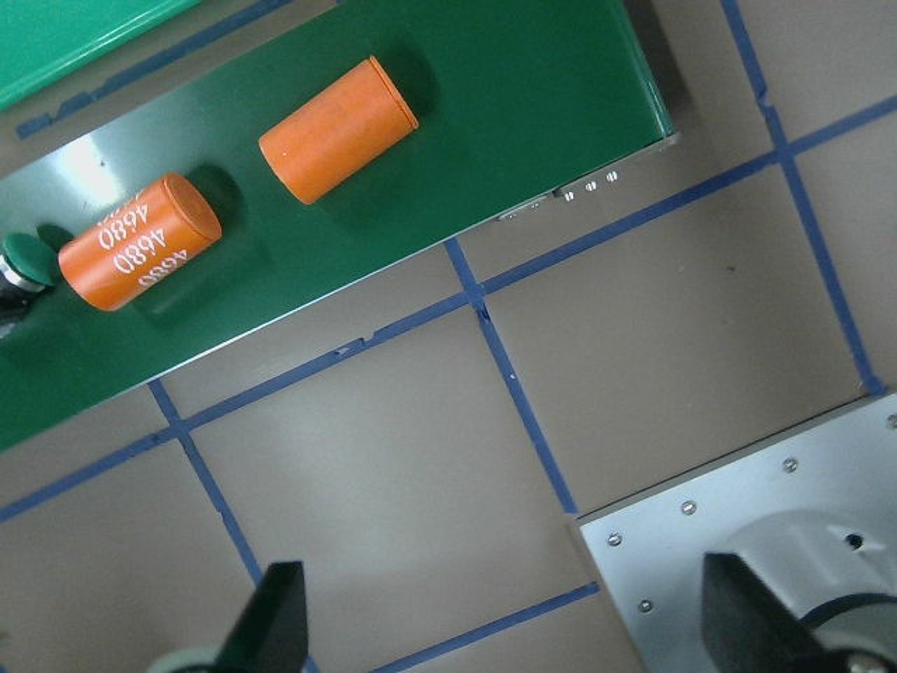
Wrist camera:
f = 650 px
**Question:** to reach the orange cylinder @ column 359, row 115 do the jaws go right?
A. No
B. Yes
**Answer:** A.

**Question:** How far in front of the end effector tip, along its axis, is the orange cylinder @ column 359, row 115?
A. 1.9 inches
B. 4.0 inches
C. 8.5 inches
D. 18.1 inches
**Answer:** C.

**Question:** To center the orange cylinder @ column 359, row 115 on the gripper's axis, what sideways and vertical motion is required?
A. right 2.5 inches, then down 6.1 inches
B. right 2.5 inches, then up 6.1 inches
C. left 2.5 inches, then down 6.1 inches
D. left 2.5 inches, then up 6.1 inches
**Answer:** D.

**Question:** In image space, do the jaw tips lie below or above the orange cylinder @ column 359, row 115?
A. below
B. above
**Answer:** A.

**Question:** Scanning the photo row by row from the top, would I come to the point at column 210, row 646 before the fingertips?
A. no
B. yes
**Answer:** A.

